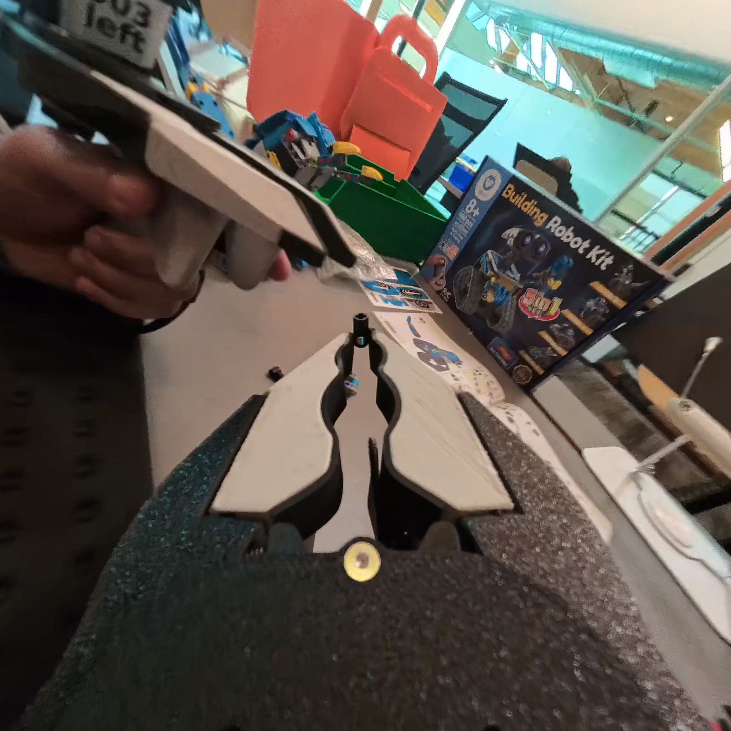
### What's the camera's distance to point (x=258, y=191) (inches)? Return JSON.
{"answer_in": 4}

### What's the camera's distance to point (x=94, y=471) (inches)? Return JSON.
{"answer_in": 6}

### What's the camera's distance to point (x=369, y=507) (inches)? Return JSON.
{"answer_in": 9}

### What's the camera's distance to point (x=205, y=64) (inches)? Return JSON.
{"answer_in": 38}

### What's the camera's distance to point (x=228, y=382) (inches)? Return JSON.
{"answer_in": 10}

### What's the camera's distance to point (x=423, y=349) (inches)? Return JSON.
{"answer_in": 16}

